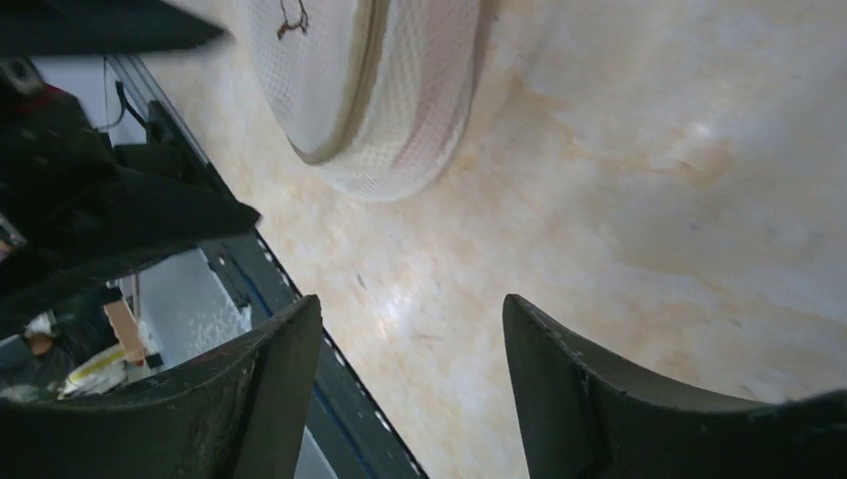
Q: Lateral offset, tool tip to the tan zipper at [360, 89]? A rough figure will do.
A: 2 cm left
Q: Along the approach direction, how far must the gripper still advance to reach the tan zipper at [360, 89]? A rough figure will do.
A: About 7 cm
